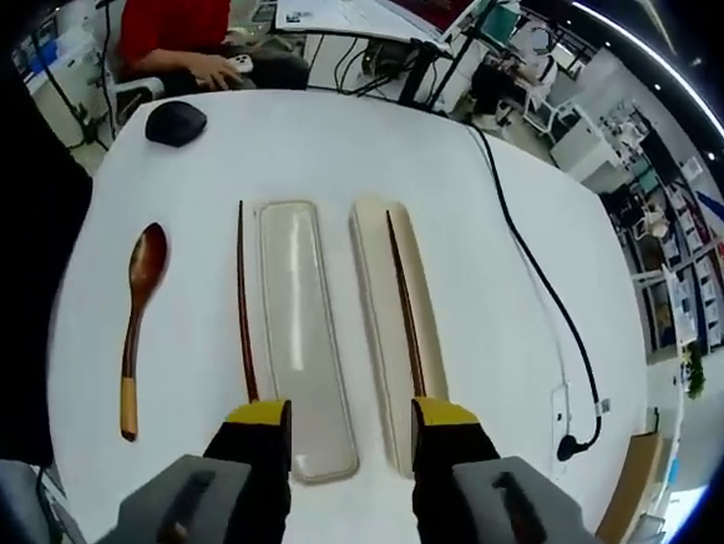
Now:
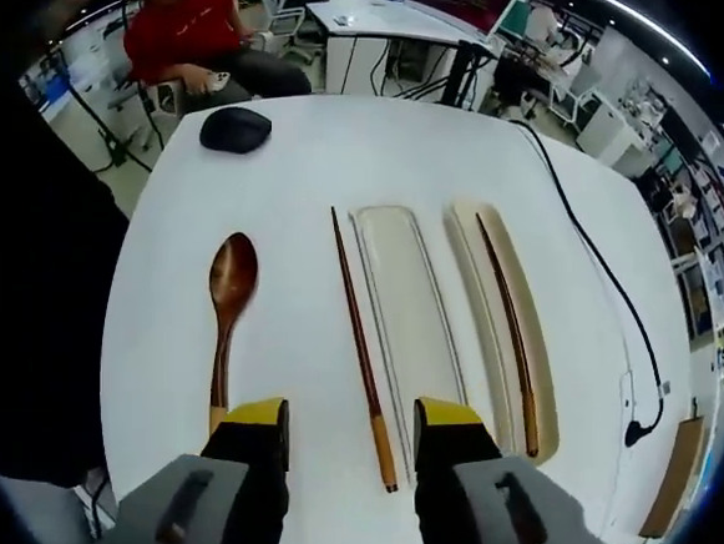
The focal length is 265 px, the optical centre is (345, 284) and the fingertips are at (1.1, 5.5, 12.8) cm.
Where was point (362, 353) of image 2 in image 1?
[245, 343]
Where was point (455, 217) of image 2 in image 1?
[355, 214]
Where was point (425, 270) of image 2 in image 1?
[316, 266]
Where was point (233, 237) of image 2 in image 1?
[151, 227]
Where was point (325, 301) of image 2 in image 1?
[221, 290]
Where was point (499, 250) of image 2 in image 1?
[403, 249]
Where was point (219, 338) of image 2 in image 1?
[131, 318]
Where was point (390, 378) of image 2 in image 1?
[270, 370]
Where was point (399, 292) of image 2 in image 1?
[288, 286]
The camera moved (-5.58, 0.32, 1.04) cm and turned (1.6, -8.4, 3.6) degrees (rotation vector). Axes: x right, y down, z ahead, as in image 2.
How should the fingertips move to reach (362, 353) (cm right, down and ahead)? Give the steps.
Same point in image 1: (245, 343)
Lens distortion: too large to triangulate
Depth by eye ~ 18.2 cm
Right of the camera ~ 1.2 cm
Down from the camera ~ 4.9 cm
Offset = (right, down, depth) - fingertips = (1.2, 4.9, 18.2) - (1.1, 5.5, 12.8) = (0.1, -0.6, 5.4) cm
Is that point where the fingertips would close? no
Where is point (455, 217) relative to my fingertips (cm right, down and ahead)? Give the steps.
Same point in image 1: (355, 214)
Lens distortion: too large to triangulate
Depth by eye ~ 22.3 cm
Right of the camera ~ 10.1 cm
Down from the camera ~ -6.1 cm
Offset = (right, down, depth) - fingertips = (10.1, -6.1, 22.3) - (1.1, 5.5, 12.8) = (9.0, -11.6, 9.5) cm
Is that point where the fingertips would close? no
